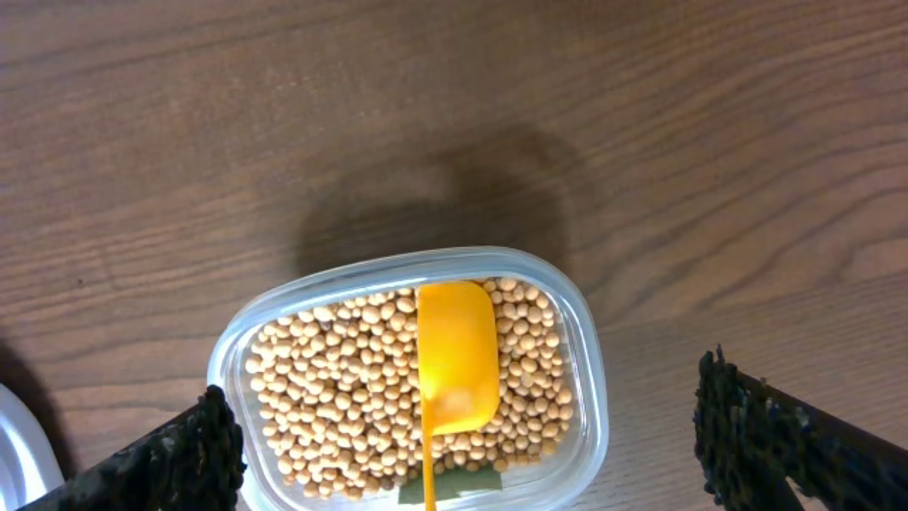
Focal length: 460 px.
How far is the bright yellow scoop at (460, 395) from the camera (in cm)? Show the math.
Real size ~ 3.2 cm
Endpoints: (422, 397), (499, 393)
Apparent size = sqrt((499 - 422)**2 + (397 - 393)**2) = 77 px
Depth = focal length * real size / apparent size = 460 * 3.2 / 77 = 19.1 cm
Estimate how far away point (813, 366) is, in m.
0.259
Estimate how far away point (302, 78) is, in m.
0.235
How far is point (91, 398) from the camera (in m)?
0.272
